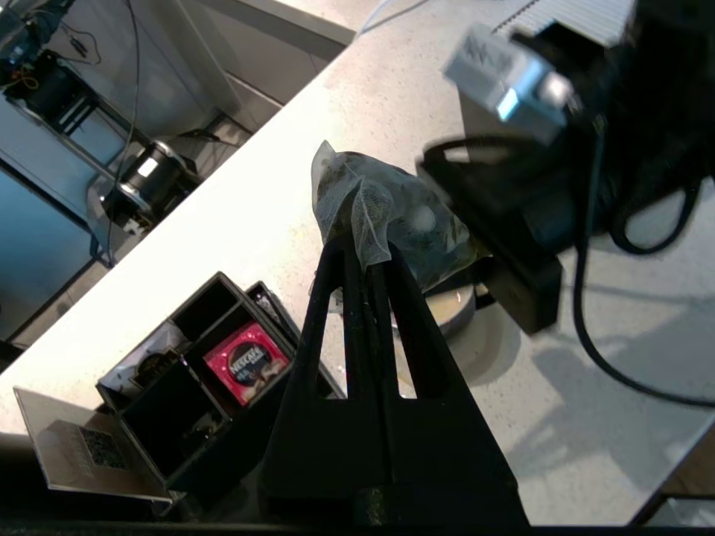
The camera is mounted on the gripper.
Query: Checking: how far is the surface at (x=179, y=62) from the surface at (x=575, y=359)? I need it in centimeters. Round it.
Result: About 162 centimeters.
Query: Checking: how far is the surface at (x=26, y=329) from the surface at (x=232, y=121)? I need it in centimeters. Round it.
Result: About 119 centimeters.
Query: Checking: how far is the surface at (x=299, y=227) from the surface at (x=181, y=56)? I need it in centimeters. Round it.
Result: About 131 centimeters.
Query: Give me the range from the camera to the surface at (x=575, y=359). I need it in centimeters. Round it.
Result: Roughly 45 centimeters.
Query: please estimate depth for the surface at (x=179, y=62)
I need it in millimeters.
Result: 1621 millimeters from the camera.
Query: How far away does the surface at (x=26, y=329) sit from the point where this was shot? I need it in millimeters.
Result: It's 1883 millimeters away.
